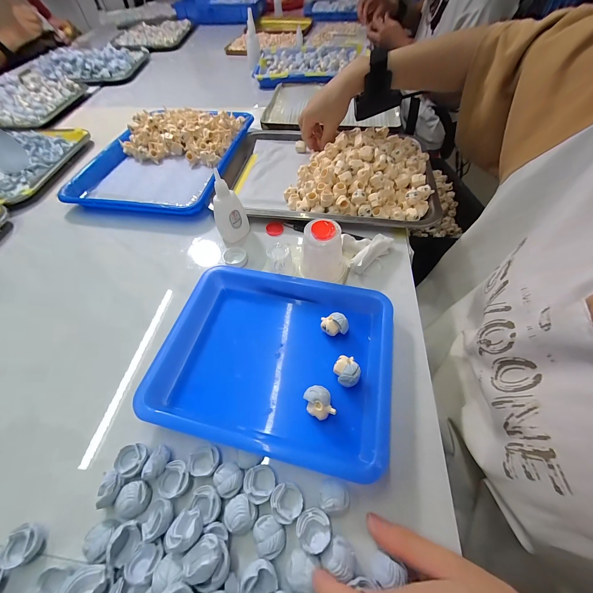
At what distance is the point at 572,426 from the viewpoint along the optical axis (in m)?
0.155

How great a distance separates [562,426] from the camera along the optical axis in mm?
160

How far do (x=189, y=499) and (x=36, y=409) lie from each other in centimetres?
18.5

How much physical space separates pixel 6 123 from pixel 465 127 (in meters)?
0.923

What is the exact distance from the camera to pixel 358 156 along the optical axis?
37.1 cm

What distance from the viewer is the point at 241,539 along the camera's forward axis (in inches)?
7.37

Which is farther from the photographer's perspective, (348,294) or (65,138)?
(65,138)

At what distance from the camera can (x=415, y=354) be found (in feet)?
0.875

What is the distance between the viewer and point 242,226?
358 millimetres

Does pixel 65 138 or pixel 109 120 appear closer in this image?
pixel 65 138

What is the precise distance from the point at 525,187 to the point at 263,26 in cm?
122.9

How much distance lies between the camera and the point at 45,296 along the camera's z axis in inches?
12.58

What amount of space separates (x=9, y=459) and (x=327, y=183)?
45.9 cm

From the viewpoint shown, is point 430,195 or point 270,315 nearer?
point 270,315

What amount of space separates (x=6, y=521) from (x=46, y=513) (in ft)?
0.097

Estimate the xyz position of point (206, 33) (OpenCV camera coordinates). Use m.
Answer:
(-0.365, -1.065, 1.015)

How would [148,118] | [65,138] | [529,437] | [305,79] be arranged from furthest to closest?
[305,79]
[65,138]
[148,118]
[529,437]

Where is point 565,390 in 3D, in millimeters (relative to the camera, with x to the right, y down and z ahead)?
(176, 61, 164)

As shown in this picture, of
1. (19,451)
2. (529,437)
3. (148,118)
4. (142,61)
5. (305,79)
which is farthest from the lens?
(142,61)

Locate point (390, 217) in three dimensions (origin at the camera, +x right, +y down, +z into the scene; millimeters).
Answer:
(134, -113, 357)

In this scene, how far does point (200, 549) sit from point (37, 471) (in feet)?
0.563

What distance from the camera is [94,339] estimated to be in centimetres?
28.5

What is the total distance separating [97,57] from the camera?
714 millimetres
